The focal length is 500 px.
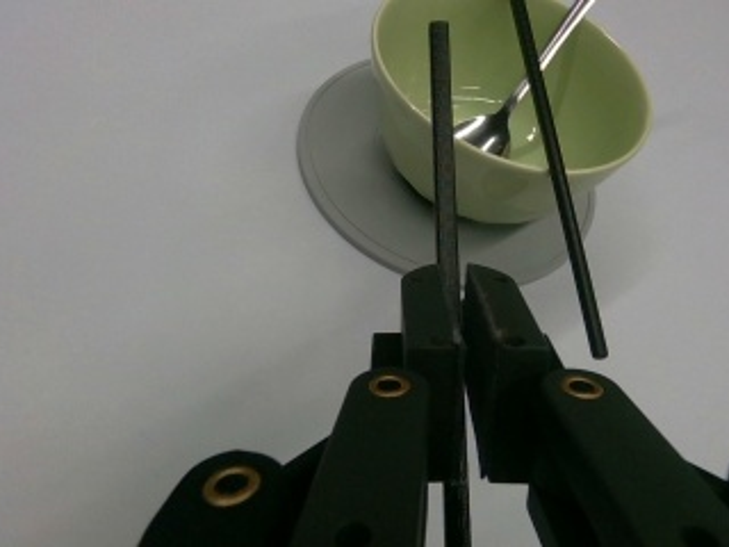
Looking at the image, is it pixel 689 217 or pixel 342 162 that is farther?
pixel 689 217

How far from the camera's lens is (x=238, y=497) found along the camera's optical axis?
5.7 cm

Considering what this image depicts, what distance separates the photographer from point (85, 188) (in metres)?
0.22

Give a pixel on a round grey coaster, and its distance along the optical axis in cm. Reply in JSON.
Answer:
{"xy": [349, 160], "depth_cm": 24.4}

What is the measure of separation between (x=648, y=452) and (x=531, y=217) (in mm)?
168

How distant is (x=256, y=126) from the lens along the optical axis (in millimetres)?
254

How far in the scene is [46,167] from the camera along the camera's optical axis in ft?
0.74

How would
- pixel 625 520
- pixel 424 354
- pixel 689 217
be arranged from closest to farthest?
pixel 625 520, pixel 424 354, pixel 689 217

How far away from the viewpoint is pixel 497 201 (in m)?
0.19

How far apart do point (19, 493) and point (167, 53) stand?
0.22 m

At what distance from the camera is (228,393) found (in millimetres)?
185

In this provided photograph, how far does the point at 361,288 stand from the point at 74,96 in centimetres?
16.8

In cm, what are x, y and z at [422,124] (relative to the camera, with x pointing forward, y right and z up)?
(17.4, 2.1, 5.3)

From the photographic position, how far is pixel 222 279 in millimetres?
208

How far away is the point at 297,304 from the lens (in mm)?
206

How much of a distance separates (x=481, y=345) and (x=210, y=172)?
185mm

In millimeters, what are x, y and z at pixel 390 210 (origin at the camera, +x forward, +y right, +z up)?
(231, 13, 29)

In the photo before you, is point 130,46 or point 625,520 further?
point 130,46

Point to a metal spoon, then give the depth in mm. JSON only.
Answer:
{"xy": [486, 128], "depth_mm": 224}

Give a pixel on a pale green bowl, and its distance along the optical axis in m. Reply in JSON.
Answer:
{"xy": [598, 126], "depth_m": 0.226}
